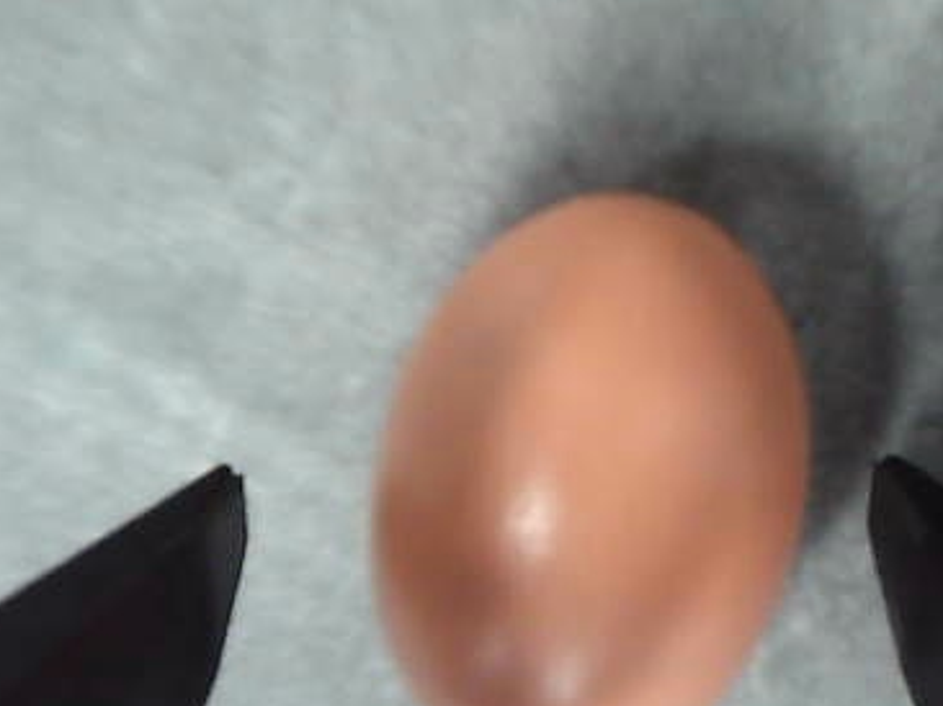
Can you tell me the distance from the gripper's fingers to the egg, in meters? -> Roughly 0.022 m.
